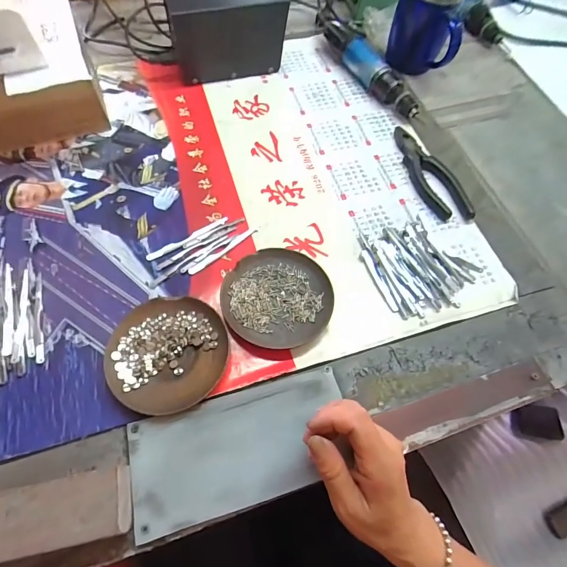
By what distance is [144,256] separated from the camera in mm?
422

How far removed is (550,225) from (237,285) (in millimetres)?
408

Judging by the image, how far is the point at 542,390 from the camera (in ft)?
1.205

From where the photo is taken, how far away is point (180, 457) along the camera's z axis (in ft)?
1.048

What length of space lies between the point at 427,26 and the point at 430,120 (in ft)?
0.478

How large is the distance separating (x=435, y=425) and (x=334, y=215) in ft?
0.857

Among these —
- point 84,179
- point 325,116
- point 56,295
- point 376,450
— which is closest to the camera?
point 376,450

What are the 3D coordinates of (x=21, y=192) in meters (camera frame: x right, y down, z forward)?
(-0.325, -0.113, 0.456)

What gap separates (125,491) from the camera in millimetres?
297

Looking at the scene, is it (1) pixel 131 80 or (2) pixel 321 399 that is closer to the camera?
(2) pixel 321 399

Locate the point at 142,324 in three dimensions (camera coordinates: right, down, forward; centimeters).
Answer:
(-14.4, 4.2, 37.4)

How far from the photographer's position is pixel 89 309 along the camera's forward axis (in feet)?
1.282

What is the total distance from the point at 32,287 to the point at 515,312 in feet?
1.749

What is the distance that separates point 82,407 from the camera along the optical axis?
13.53 inches

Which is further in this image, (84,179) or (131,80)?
(131,80)

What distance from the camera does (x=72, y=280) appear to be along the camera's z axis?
1.332 feet

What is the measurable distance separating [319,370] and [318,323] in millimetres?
49

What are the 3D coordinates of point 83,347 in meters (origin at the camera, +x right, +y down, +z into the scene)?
(-0.201, 0.064, 0.370)

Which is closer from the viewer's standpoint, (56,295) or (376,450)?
(376,450)

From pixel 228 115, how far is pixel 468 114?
1.213 feet

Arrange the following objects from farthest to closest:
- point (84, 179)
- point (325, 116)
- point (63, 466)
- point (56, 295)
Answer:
point (325, 116) → point (84, 179) → point (56, 295) → point (63, 466)

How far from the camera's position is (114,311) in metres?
0.391

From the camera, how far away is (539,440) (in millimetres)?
876
